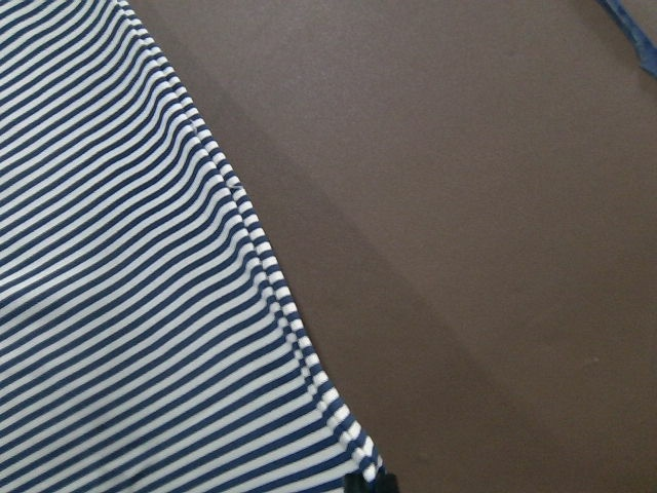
How far is the spot at column 258, row 431 from where the picture was taken? around 18.5 centimetres
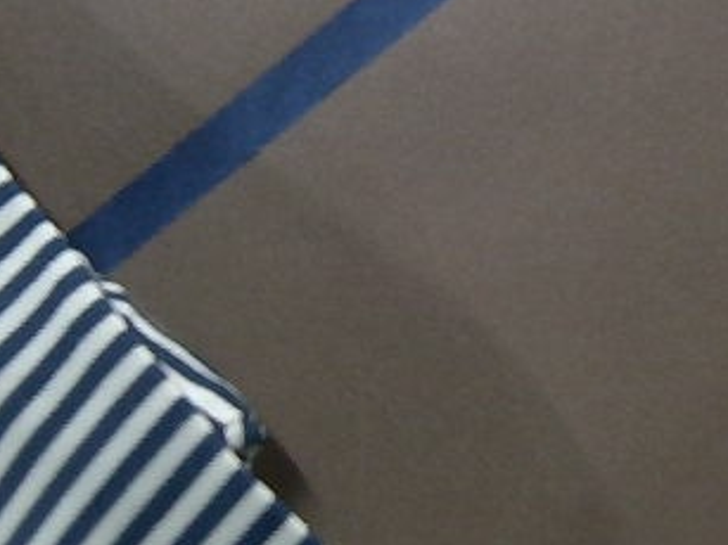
How far is the spot at column 48, row 209 from where the picture was taken? around 19.3 centimetres
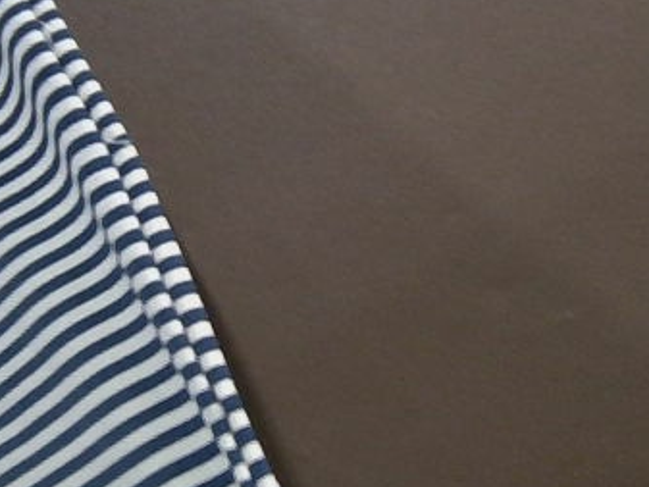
How far is the spot at column 364, row 83 from where the picture was taken? around 23.8 centimetres
